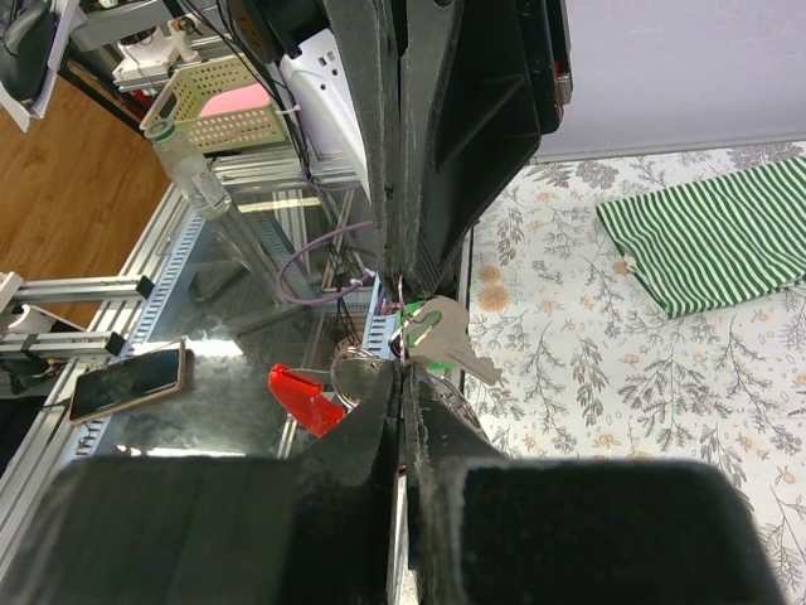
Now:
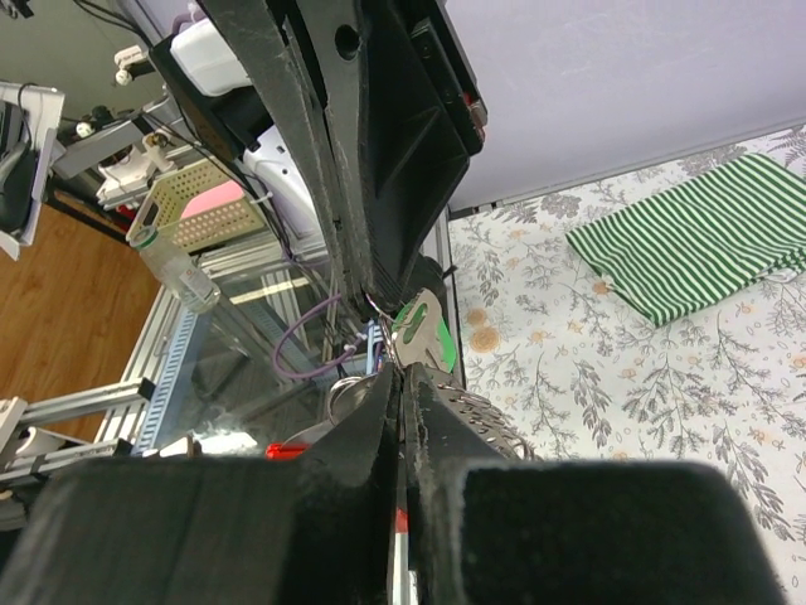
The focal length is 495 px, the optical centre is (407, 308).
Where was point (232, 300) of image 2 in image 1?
[239, 208]
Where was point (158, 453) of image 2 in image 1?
[148, 354]
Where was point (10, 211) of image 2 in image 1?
[23, 76]
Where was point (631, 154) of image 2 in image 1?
[680, 133]
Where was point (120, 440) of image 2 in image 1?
[113, 333]
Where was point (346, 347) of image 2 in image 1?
[352, 281]
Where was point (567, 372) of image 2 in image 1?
[570, 346]
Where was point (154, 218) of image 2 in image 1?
[171, 110]
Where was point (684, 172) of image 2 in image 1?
[732, 162]
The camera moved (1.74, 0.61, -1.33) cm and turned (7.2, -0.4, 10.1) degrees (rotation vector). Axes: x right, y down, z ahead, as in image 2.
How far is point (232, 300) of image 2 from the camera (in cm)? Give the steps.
In image 1: (239, 208)
Lens distortion: small
Without the rotation = (239, 208) rotated by (-7.2, 0.4, -10.1) degrees = (236, 301)
Shift in x = 236 - 232 = 4 px, too small to triangulate
Estimated depth ≈ 88.5 cm
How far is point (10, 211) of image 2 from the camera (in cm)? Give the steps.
In image 1: (23, 76)
Lens distortion: small
Without the rotation = (23, 76) rotated by (-7.2, 0.4, -10.1) degrees = (16, 215)
Shift in x = 16 - 10 = 6 px, too small to triangulate
Estimated depth ≈ 54.0 cm
